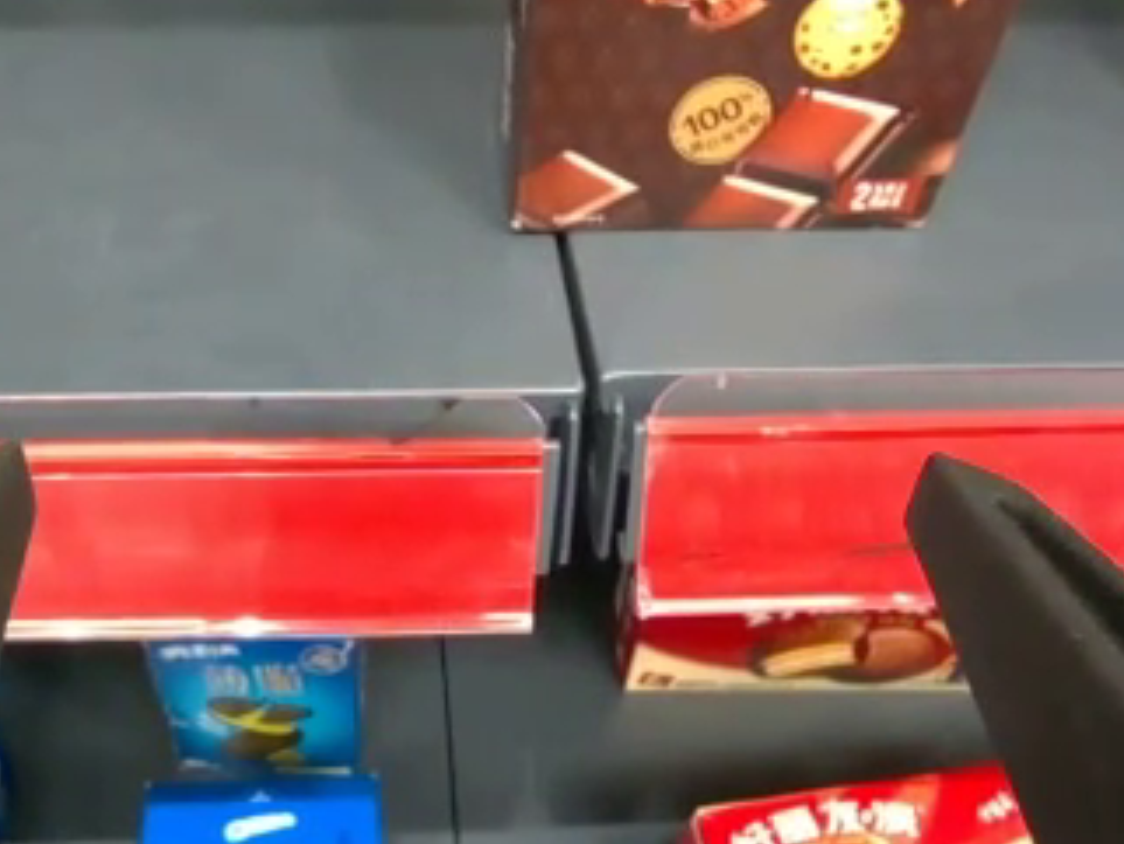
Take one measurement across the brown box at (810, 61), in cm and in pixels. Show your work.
Real span ≈ 9.1 cm
Edges: (512, 61), (992, 61)
Span in pixels = 992 − 512 = 480 px
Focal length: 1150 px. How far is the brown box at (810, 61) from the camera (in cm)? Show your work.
Depth = focal length × real span ÷ span in pixels = 1150 × 9.1 ÷ 480 = 21.8 cm
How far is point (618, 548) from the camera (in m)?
0.236
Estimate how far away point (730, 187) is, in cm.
23.6
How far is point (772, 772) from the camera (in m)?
0.612
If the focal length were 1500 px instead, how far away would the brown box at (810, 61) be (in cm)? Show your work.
Depth = focal length × real span ÷ span in pixels = 1500 × 9.1 ÷ 480 = 28.4 cm
